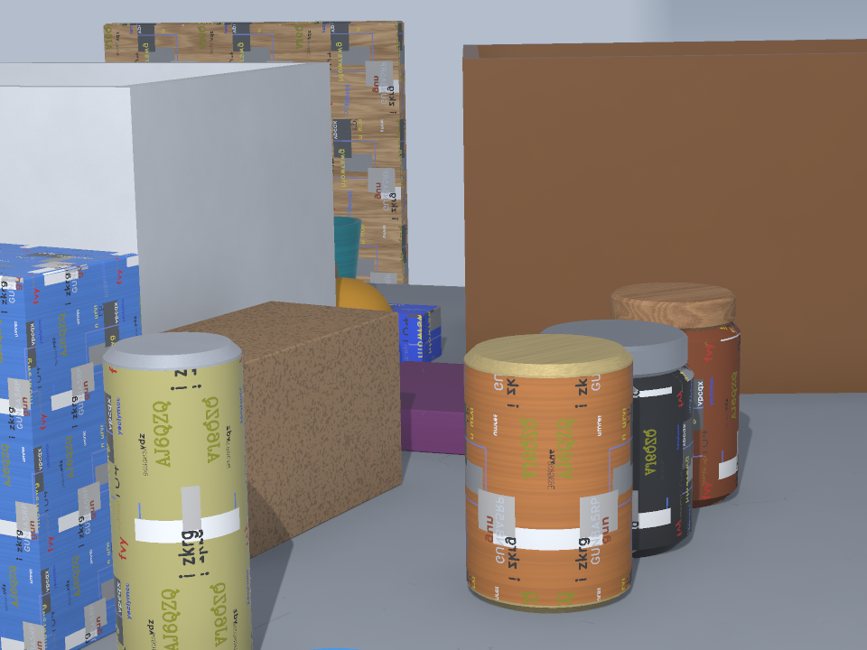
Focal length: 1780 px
**Could you estimate how far the spot at pixel 334,50 is from the camera?**
Estimated at 3423 millimeters.

**What's the camera depth reading for the can at pixel 548,471?**
Depth: 753 millimeters.

**How far into the scene is the spot at pixel 108,606, counting from the camera?**
Estimated at 749 millimeters.

**How far is the spot at pixel 396,78 located from the can at pixel 548,471?**
The distance is about 2698 millimeters.

**The spot at pixel 528,402 is less than 500 millimeters from camera, true?**
no

**Estimate the camera's range to the spot at pixel 766,193.**
Somewhere near 1143 millimeters.

**What's the depth of the spot at pixel 149,39 in this frame?**
Looks like 3536 millimeters.

